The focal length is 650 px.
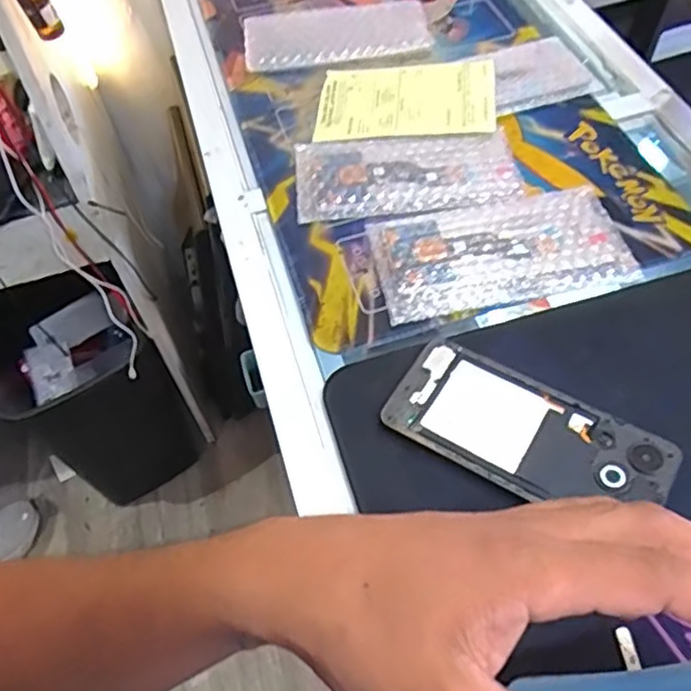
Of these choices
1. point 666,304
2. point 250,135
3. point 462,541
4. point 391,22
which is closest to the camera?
point 462,541

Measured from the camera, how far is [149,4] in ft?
3.977

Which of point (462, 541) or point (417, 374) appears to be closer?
point (462, 541)

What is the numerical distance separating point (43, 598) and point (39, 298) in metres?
1.364

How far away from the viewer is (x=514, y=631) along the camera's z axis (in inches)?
8.15

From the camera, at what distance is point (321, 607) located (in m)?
0.218

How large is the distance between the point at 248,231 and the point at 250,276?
0.151 feet

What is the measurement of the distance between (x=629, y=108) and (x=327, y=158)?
0.855ft

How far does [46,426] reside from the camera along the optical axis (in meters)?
1.540

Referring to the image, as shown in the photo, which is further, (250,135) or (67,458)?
(67,458)

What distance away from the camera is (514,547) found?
0.697 feet

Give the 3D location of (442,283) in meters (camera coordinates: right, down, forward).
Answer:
(0.067, -0.042, 0.451)

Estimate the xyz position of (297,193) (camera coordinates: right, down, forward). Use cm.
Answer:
(-3.8, -12.0, 51.7)

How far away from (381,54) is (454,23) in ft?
0.307

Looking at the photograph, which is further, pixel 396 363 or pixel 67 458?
pixel 67 458

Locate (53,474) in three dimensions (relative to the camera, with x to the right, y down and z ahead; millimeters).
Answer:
(-708, 313, 1578)

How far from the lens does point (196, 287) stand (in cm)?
129.1

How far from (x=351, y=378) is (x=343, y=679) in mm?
228

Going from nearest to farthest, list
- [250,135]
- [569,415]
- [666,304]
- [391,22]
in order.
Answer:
[569,415] → [666,304] → [250,135] → [391,22]

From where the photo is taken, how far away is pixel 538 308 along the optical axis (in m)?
0.443

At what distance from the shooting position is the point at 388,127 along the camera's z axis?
55.4 cm

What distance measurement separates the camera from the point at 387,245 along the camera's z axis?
0.477 metres

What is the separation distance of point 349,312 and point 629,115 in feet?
1.013
